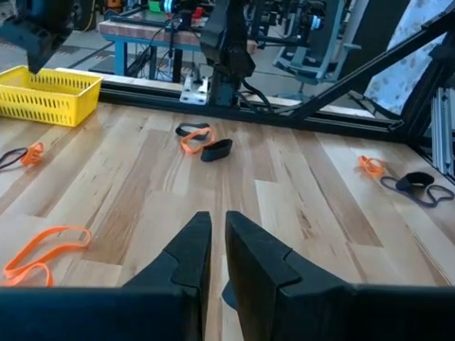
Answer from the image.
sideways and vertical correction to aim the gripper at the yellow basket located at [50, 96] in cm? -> Move the gripper 22.0cm left and 0.9cm up.
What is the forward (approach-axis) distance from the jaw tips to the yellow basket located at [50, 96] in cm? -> I'd say 36.3cm.
